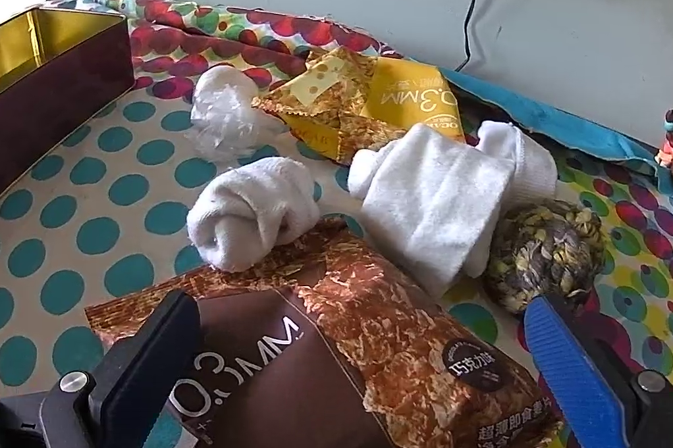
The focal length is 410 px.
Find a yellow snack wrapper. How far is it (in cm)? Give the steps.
Location: (350, 100)
Edges: (281, 118), (447, 84)
Apparent span = √((447 − 281)² + (118 − 84)²) = 169 px
Actual span ≈ 9.7 cm
Depth = focal length × actual span / apparent span = 410 × 9.7 / 169 = 23.5 cm
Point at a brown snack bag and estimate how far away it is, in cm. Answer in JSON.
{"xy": [332, 395], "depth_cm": 9.3}
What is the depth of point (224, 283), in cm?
13.2
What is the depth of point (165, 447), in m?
0.104
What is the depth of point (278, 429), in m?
0.086
